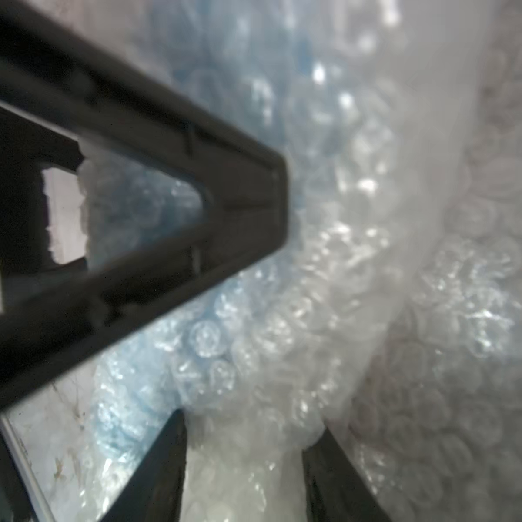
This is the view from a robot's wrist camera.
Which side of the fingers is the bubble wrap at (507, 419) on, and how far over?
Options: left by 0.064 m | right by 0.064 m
right by 0.064 m
